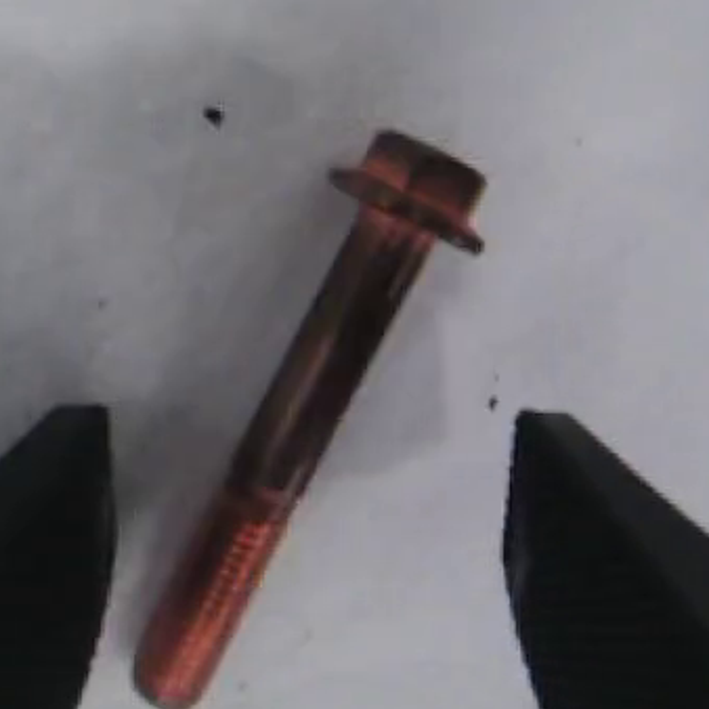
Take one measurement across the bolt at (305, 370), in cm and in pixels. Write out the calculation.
Real size: about 6.9 cm
Endpoints: (136, 641), (442, 152)
Size in the image = sqrt((442 - 136)^2 + (641 - 152)^2) = 577 px
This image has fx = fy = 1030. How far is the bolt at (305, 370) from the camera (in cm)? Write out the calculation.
Distance = focal length * real size / size in the image = 1030 * 6.9 / 577 = 12.3 cm
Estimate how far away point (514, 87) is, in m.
0.134
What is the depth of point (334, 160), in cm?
12.5
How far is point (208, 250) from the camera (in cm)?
12.0
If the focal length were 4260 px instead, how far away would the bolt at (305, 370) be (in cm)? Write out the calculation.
Distance = focal length * real size / size in the image = 4260 * 6.9 / 577 = 50.9 cm
